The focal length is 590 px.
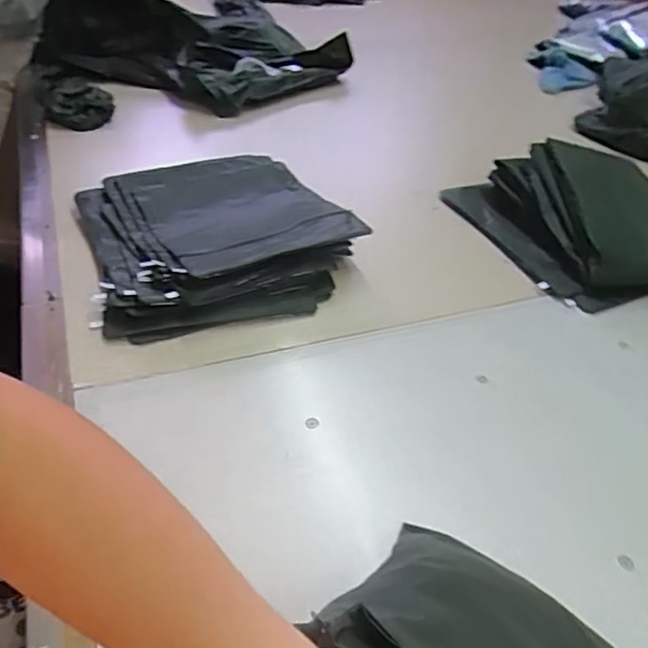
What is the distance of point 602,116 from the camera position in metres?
1.303

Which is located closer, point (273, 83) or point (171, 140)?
point (171, 140)

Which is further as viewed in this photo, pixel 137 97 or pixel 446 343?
pixel 137 97

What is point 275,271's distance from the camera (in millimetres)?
766

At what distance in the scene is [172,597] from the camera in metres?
0.263

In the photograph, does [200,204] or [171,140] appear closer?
[200,204]

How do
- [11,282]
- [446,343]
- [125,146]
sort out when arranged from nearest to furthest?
1. [446,343]
2. [125,146]
3. [11,282]

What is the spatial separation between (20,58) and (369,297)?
3.373 feet

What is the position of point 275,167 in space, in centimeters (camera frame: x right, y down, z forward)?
(-8.4, -27.1, 101.8)

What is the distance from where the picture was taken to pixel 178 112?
1.226 metres

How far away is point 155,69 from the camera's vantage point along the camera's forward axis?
4.117ft

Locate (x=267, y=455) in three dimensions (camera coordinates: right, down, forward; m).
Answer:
(-0.058, 0.135, 0.604)

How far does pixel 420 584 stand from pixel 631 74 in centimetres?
137.2

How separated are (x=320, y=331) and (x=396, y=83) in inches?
36.87

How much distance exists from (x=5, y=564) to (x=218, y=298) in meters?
0.501

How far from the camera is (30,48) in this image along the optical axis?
1.290 metres

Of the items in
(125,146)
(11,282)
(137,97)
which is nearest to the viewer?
(125,146)

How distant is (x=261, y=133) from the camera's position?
1.285 metres

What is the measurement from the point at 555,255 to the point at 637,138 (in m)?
0.548

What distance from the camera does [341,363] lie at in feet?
2.307

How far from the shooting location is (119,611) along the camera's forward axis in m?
0.258

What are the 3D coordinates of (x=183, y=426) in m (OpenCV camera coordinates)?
(-0.148, 0.108, 0.617)

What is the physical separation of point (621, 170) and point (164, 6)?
1.166m
